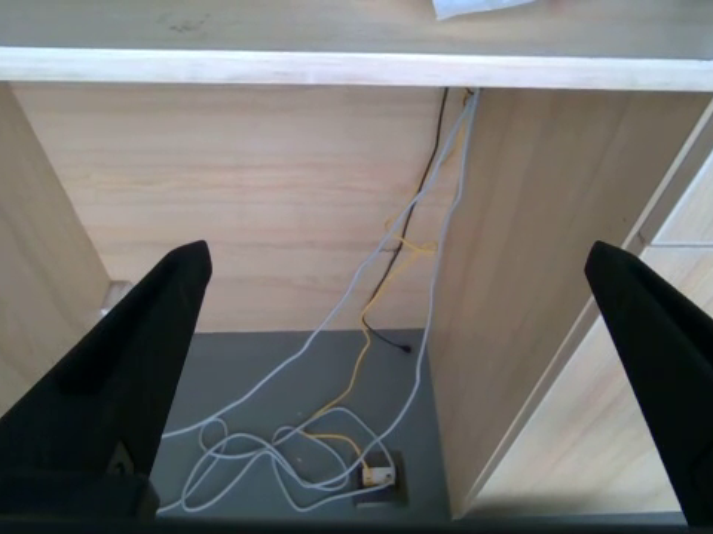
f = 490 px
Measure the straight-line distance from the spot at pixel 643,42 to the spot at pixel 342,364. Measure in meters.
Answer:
1.114m
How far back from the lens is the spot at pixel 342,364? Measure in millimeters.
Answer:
1271mm
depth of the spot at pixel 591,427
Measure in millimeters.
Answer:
640mm
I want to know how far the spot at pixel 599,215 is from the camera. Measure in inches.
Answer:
18.9in
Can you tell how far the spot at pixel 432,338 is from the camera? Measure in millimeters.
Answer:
1230mm
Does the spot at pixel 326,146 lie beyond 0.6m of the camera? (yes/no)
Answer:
Yes
